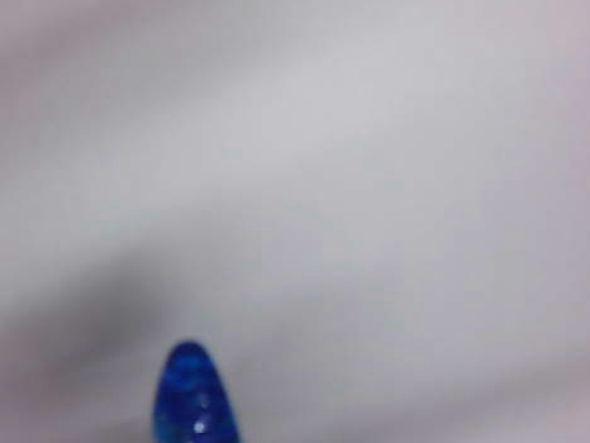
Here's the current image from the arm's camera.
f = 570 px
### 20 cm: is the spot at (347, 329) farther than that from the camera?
no

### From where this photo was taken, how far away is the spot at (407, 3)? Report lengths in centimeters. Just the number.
9.2

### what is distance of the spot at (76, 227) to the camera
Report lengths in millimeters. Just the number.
94

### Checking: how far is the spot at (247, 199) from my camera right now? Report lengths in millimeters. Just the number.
98

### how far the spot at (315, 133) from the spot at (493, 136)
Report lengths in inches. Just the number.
1.2

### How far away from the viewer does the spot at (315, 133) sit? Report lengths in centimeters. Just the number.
9.6

